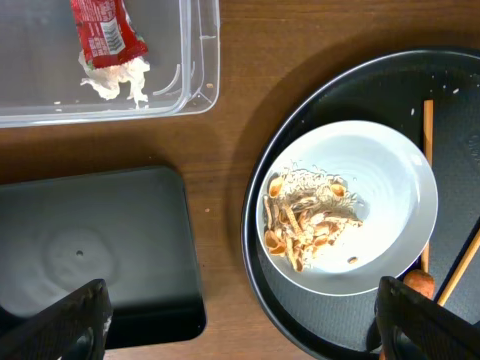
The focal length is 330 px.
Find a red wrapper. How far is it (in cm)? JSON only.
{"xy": [112, 44], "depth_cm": 27.5}
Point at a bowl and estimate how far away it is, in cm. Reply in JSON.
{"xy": [359, 150], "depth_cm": 33.0}
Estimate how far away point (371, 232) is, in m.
0.354
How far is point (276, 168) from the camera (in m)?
0.327
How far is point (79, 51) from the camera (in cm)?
30.9
